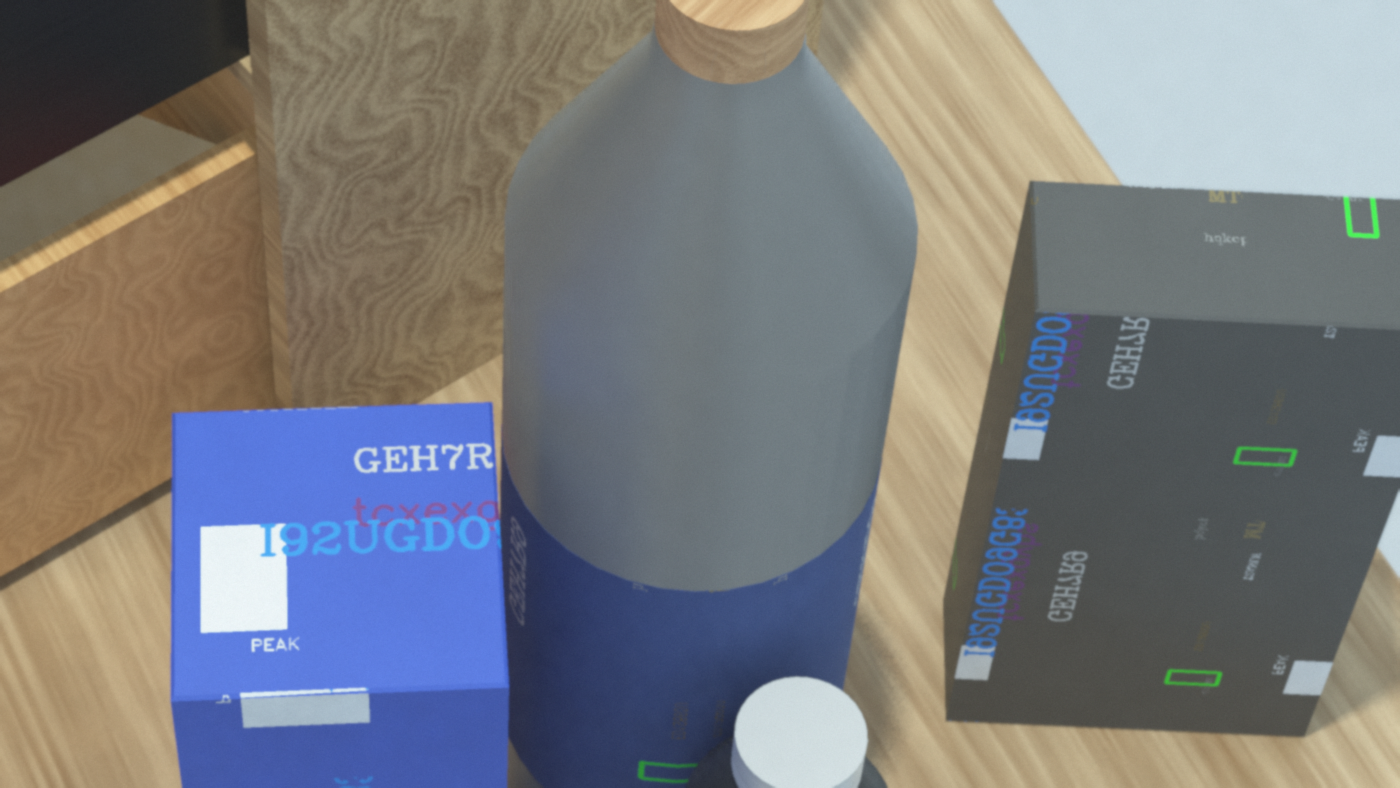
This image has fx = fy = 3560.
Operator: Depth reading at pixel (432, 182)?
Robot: 93.3 cm
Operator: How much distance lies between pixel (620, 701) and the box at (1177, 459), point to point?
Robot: 14.6 cm
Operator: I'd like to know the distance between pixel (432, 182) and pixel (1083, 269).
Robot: 20.0 cm
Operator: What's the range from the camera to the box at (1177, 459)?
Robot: 85.4 cm
